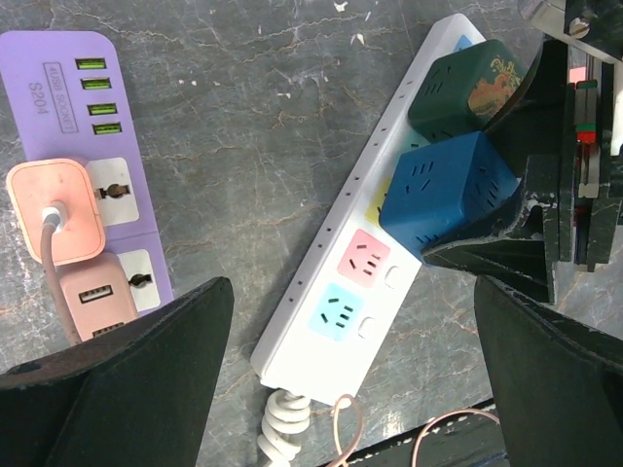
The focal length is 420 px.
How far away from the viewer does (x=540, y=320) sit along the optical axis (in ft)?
0.31

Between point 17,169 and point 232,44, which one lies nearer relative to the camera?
point 17,169

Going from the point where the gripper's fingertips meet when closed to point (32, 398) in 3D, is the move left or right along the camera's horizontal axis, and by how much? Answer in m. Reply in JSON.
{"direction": "left", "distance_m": 0.053}

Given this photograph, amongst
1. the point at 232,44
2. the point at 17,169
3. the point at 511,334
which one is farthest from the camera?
the point at 232,44

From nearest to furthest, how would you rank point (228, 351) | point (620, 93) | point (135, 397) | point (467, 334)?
point (135, 397) → point (620, 93) → point (228, 351) → point (467, 334)

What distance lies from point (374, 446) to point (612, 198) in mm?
295

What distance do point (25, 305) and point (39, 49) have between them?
0.13 metres

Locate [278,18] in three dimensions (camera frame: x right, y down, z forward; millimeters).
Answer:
(-21, -141, 280)

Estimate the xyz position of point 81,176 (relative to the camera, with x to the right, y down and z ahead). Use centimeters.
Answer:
(-9.4, -2.4, 18.4)

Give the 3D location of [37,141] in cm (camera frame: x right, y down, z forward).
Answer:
(-12.9, -4.4, 21.3)

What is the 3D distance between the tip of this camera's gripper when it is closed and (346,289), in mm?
144

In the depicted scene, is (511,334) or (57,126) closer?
(511,334)

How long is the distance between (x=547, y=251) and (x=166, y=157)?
217 mm

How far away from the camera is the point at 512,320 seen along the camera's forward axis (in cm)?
10.7

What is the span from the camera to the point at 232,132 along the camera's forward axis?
0.910 ft

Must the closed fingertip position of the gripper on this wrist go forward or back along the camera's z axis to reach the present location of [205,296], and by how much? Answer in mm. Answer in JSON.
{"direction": "back", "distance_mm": 21}

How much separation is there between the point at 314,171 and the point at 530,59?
0.25 meters

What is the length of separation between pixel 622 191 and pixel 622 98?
35 mm

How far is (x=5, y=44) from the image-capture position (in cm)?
20.4

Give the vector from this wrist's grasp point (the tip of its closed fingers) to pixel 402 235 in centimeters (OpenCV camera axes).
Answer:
(4.1, -1.8, 10.4)

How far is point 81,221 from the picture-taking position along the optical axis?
0.18 m

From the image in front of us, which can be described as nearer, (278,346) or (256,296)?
(278,346)

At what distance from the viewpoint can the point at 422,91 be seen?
11.03 inches

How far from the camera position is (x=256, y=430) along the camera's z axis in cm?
31.1

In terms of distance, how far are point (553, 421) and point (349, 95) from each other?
26.5 centimetres

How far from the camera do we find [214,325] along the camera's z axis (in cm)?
13.4

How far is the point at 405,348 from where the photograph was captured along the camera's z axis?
0.36 metres
